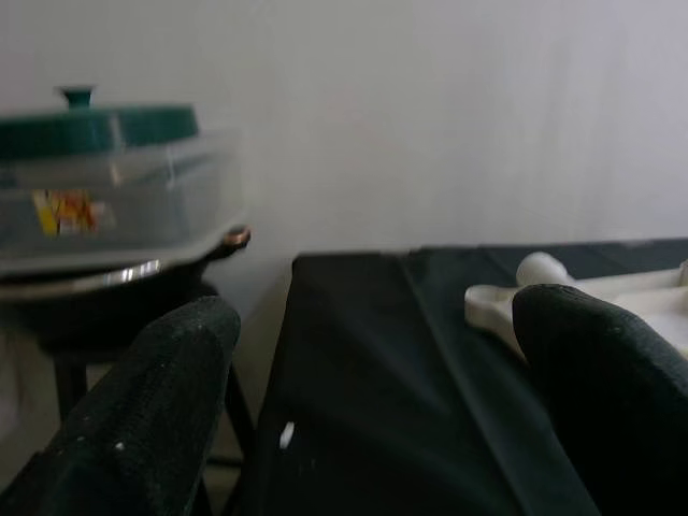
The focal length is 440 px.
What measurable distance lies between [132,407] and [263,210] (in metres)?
0.765

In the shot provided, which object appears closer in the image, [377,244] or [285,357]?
[285,357]

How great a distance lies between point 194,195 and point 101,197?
0.112 m

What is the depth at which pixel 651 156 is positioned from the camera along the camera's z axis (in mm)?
803

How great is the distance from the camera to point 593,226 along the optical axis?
841 mm

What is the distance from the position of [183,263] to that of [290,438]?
294mm

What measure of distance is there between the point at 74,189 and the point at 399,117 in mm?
517

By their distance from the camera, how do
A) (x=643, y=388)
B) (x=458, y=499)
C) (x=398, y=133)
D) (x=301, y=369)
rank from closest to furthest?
(x=643, y=388)
(x=458, y=499)
(x=301, y=369)
(x=398, y=133)

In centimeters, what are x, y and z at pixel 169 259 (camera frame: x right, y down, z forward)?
(-22.7, 0.3, 54.1)

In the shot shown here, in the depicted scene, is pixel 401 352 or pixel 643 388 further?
pixel 401 352

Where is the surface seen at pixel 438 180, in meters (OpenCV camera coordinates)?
(0.158, -0.142, 0.804)

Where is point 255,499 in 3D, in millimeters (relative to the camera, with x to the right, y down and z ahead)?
(-70, 176, 314)

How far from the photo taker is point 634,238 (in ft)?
2.779

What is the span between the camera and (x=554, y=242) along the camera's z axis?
84.5cm

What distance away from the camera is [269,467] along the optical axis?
1.112 ft

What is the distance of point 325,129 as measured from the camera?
0.778 metres

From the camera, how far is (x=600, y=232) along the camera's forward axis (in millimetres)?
845

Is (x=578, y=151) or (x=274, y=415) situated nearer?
(x=274, y=415)

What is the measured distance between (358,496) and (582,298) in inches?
11.11

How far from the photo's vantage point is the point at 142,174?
0.527 metres

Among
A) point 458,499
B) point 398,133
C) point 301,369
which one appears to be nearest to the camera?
point 458,499

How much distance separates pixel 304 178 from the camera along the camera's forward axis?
0.797 meters

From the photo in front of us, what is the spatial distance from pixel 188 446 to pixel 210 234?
1.867ft
